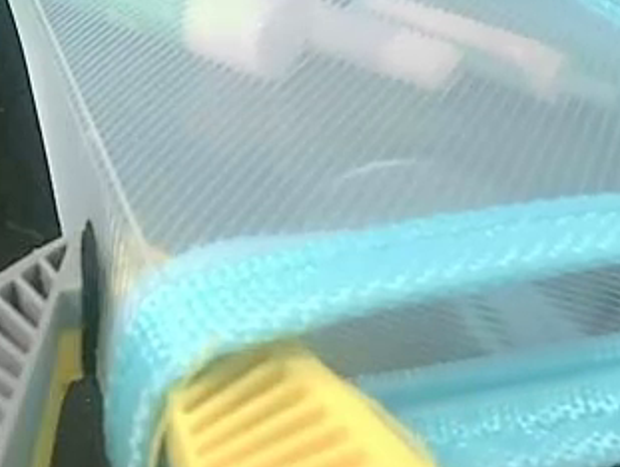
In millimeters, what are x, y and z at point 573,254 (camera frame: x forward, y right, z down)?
(115, 31, 2)

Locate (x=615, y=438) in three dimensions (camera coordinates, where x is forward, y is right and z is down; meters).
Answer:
(0.128, 0.039, 0.026)

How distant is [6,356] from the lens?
10.1cm

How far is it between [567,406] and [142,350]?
5.9 centimetres

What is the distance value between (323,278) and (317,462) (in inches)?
0.85

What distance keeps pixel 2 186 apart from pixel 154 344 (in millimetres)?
195

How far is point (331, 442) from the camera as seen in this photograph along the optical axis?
0.294ft

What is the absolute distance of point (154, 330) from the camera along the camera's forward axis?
0.322ft

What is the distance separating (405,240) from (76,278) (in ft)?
0.142

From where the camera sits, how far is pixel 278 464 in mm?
88

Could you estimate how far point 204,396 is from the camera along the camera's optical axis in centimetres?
9.6

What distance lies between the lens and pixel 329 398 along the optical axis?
0.094m

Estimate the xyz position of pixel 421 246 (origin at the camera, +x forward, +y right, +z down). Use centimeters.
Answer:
(10.9, 1.3, 0.1)

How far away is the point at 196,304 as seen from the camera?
9.8 cm

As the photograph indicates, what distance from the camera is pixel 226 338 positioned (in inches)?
3.81

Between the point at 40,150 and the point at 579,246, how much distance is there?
0.201 metres

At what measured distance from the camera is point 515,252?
11.2cm

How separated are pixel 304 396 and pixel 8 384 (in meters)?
0.032
